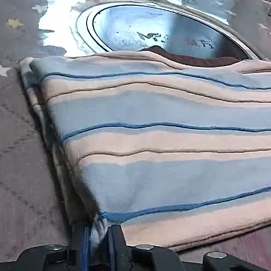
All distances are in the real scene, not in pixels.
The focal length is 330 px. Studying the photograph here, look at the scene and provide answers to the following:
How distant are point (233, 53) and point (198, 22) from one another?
0.093 meters

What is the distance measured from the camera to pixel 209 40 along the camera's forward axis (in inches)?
17.97

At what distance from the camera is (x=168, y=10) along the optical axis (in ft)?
1.658

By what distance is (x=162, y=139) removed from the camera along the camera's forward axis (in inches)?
9.23

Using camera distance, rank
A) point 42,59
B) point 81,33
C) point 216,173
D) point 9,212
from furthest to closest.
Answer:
point 81,33
point 42,59
point 216,173
point 9,212

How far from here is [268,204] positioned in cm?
23.1

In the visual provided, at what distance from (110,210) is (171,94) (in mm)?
136

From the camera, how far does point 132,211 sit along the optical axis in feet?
0.583

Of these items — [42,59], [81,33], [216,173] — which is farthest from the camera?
[81,33]

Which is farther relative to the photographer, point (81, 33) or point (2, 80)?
point (81, 33)

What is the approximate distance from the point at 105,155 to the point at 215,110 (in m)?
0.127

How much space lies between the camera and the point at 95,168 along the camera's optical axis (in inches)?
7.69

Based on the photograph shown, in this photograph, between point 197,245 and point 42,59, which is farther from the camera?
point 42,59

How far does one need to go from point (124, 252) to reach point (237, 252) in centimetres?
12.1

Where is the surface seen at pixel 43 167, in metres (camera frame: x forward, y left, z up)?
(0.213, 0.060, -0.021)

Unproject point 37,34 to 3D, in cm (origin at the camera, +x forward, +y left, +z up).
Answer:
(34.4, 10.5, 11.2)

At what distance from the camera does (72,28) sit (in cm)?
37.5

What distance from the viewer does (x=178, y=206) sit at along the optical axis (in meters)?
0.197

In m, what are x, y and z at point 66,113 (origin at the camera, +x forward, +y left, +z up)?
(0.226, 0.047, 0.016)

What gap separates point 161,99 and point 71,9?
0.227 m

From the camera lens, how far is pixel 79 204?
19.4 cm

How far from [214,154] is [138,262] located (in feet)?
0.511

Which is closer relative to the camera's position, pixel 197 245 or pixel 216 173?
pixel 197 245
